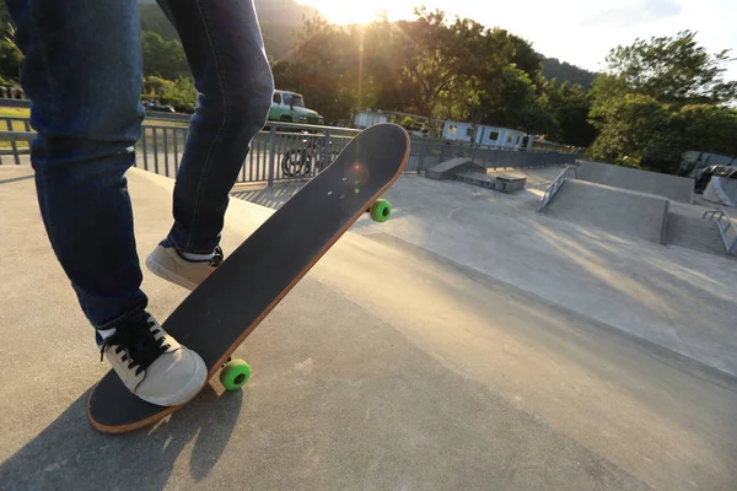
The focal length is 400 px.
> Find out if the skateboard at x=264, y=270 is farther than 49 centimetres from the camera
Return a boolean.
True
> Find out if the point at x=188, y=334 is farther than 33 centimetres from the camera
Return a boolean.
True
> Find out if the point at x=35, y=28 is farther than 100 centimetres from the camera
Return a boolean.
False
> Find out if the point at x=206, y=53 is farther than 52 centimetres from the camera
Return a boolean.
True
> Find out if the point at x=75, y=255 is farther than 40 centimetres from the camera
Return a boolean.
True
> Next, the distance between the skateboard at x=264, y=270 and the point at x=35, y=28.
Roughly 48 centimetres.
